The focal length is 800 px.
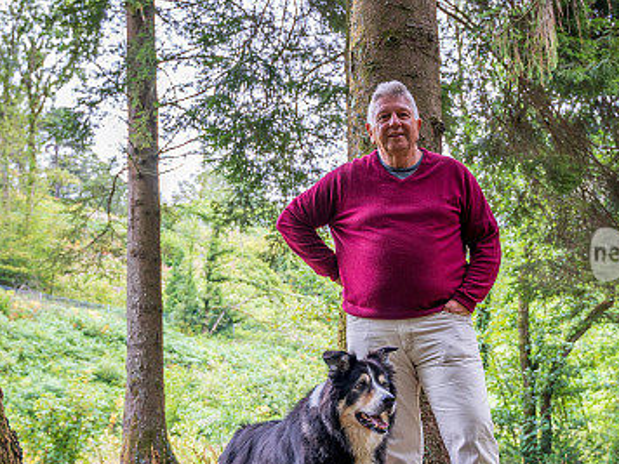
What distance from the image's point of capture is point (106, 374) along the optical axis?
68.7 feet

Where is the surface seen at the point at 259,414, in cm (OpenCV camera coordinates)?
(-114, 418, 1820)

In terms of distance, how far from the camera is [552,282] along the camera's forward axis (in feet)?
38.6

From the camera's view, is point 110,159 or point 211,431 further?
point 211,431

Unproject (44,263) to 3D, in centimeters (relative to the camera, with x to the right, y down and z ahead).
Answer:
(-415, 49, 1239)

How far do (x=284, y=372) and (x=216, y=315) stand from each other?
6.27 m

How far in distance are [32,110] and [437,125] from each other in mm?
9974

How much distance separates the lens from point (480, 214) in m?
4.17

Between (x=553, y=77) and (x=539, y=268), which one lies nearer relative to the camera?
(x=553, y=77)

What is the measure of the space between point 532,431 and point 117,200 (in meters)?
9.22

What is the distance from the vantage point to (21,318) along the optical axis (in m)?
22.0

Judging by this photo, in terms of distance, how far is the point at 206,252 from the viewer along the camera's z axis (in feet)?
83.3

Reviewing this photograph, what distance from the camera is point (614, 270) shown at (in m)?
11.7

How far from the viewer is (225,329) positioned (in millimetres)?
27481

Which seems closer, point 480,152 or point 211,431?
point 480,152

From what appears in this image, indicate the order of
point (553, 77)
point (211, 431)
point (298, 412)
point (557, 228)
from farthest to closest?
point (211, 431), point (557, 228), point (553, 77), point (298, 412)

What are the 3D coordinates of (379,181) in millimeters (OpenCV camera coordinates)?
(360, -257, 4166)

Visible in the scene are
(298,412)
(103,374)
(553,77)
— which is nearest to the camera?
(298,412)

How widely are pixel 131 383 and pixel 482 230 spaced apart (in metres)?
7.29

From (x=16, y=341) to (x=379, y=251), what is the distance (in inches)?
724

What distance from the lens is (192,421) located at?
59.0 ft

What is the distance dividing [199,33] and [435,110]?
17.5ft

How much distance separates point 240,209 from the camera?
1069 cm
